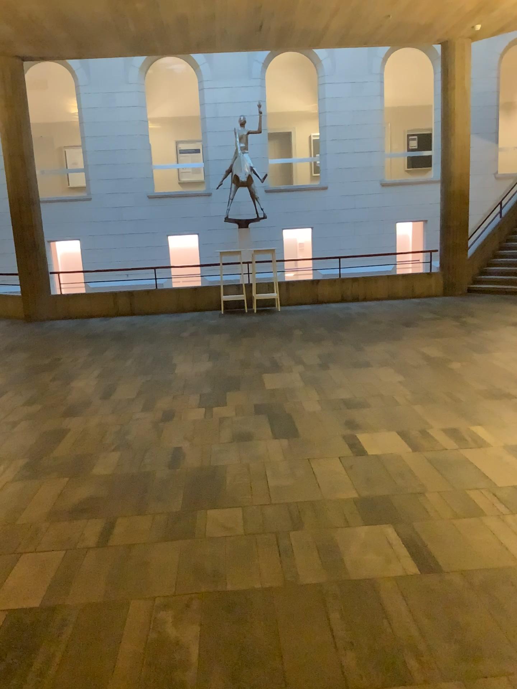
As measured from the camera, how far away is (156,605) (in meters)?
2.40

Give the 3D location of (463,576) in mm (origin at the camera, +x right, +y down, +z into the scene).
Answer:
(899, 1045, 2498)

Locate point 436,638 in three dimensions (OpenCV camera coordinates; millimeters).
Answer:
(669, 1126, 2139)

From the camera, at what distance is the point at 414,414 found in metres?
4.59

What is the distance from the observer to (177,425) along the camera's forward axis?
463 cm

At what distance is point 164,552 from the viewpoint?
9.18ft

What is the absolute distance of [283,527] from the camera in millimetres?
2984

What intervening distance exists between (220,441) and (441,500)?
1696mm

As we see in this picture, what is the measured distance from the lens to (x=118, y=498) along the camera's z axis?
3393 millimetres

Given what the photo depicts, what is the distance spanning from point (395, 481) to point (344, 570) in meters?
0.97

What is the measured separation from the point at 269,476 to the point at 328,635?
1476 millimetres

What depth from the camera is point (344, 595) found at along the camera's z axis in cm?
241

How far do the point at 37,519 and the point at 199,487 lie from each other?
93cm

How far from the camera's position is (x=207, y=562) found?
2697mm

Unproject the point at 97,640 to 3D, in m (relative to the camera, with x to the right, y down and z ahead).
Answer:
(-0.62, 1.18, 2.21)

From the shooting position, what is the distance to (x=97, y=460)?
397 centimetres
